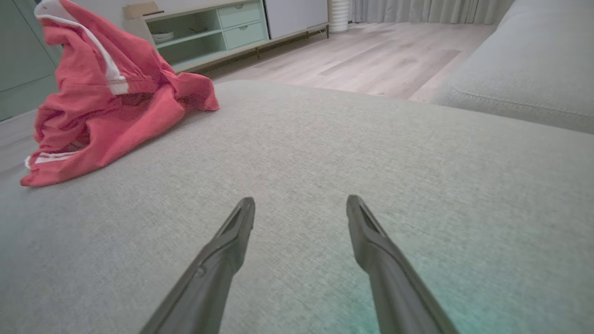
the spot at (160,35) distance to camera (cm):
159.0
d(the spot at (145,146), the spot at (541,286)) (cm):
35.0
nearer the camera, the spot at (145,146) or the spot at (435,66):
spot at (145,146)
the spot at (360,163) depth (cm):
18.1
